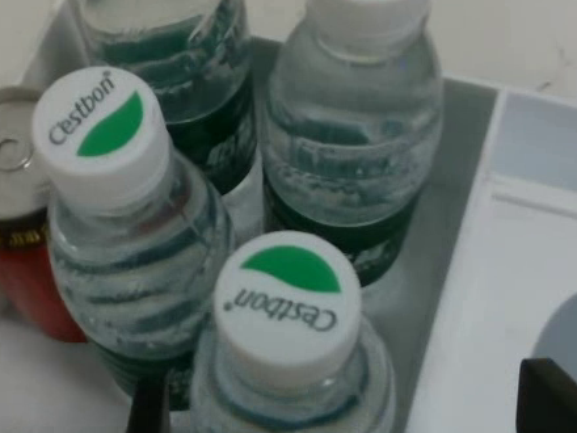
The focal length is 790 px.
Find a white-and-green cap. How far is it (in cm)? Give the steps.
Location: (101, 139)
Opposite edges: (78, 71), (123, 206)
Apparent span = √((123 − 78)² + (206 − 71)²) = 142 px
Actual span ≈ 3.5 cm
Depth = focal length × actual span ÷ apparent span = 790 × 3.5 ÷ 142 = 19.5 cm
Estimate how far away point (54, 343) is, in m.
0.36
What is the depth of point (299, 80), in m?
0.23
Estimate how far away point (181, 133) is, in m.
0.30
